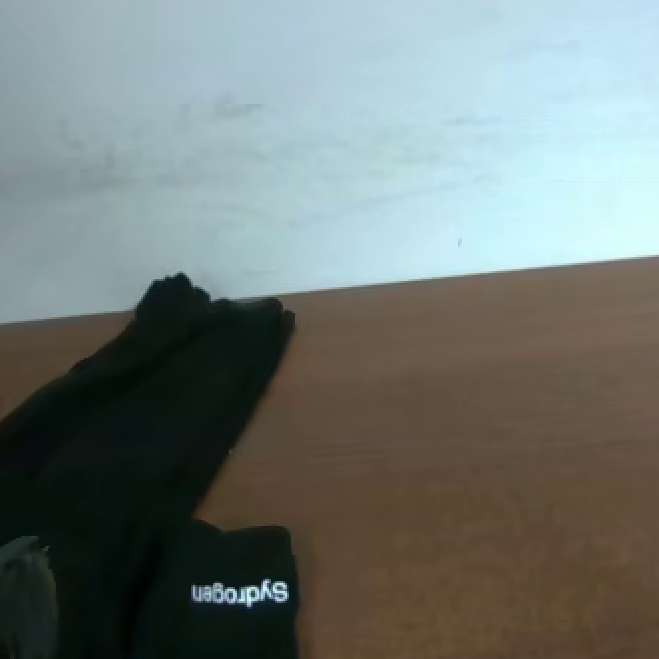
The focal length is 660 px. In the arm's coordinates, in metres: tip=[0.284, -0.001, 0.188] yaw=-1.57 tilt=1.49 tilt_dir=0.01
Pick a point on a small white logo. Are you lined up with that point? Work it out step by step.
Small white logo: pixel (274, 591)
Spot straight below the gripper: below the image
Error right in the image: about -0.058 m
Error up in the image: about 0.140 m
Image right, in the arm's axes = (cos(yaw), sin(yaw)) = (cos(-1.57), sin(-1.57)) = (0.001, -1.000)
Image up, in the arm's axes = (-sin(yaw), cos(yaw)) = (1.000, 0.001)
Move = error right * image right + error up * image up = -0.058 * (0.001, -1.000) + 0.140 * (1.000, 0.001) = (0.140, 0.058) m
Goal = tip + move = (0.284, -0.001) + (0.140, 0.058) = (0.424, 0.057) m
Distance to move = sqrt(0.140^2 + 0.058^2) = 0.152 m
Lined up (within 0.02 m)? 0.152 >= 0.02, so no
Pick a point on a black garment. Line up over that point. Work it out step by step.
Black garment: pixel (89, 471)
Spot straight below the gripper: below the image
Error right in the image: about -0.176 m
Error up in the image: about 0.219 m
Image right, in the arm's axes = (cos(yaw), sin(yaw)) = (cos(-1.57), sin(-1.57)) = (0.001, -1.000)
Image up, in the arm's axes = (-sin(yaw), cos(yaw)) = (1.000, 0.001)
Move = error right * image right + error up * image up = -0.176 * (0.001, -1.000) + 0.219 * (1.000, 0.001) = (0.219, 0.176) m
Goal = tip + move = (0.284, -0.001) + (0.219, 0.176) = (0.503, 0.175) m
Distance to move = sqrt(0.219^2 + 0.176^2) = 0.281 m
Lined up before the move (within 0.02 m)? 0.281 >= 0.02, so no
